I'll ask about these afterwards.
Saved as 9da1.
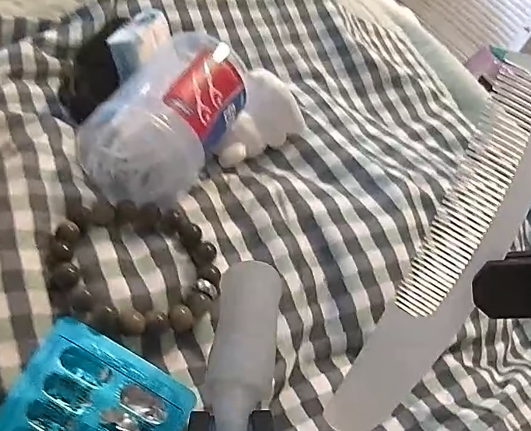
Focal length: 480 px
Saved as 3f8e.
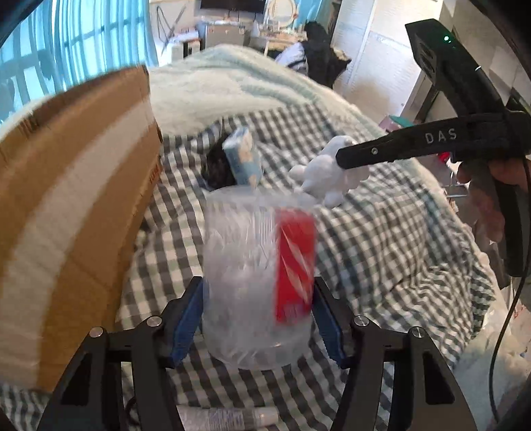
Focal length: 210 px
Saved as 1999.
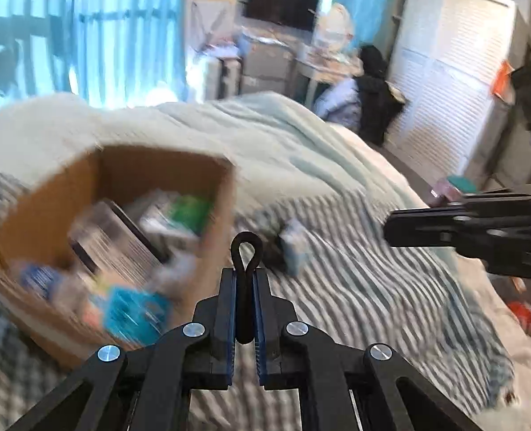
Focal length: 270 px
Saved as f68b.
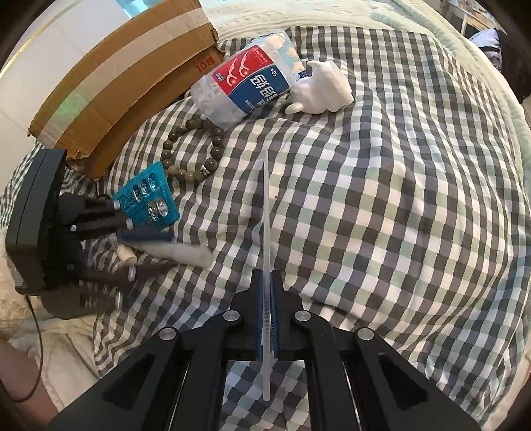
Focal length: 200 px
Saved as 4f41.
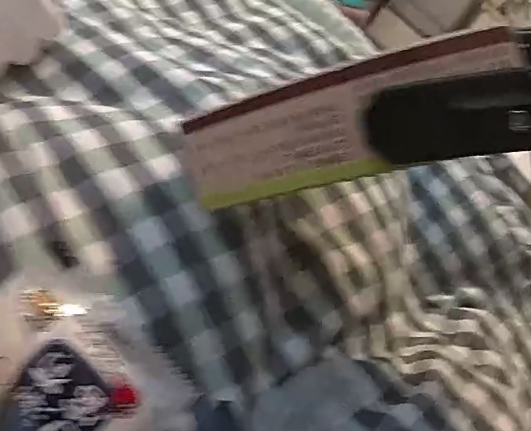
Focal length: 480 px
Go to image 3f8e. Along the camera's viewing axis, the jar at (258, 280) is 9.4 cm out.
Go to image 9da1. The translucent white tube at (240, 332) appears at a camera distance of 13.2 cm.
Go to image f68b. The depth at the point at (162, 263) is 17.2 cm.
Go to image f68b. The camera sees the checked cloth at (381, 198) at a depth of 13.1 cm.
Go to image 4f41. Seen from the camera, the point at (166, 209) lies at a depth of 14.9 cm.
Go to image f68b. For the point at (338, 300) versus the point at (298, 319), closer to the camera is the point at (298, 319).
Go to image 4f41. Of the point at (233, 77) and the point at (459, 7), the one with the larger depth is the point at (459, 7).
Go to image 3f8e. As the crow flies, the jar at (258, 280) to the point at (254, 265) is 0.7 cm.
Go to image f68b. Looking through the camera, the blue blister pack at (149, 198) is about 17.1 cm away.
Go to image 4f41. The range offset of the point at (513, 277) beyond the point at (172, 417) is 12.9 cm.
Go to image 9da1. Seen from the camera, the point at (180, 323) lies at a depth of 20.3 cm.
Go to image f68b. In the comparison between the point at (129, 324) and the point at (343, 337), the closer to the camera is the point at (343, 337).
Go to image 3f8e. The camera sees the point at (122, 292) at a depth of 13.6 cm.
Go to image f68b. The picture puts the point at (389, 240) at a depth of 13.0 cm.
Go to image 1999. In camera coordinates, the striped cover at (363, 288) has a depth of 40.2 cm.
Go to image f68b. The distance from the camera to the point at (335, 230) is 13.9 cm.
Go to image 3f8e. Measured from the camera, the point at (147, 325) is 6.4 cm away.
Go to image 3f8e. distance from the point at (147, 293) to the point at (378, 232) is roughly 25.3 cm
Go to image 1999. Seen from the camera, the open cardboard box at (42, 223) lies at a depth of 25.4 cm.
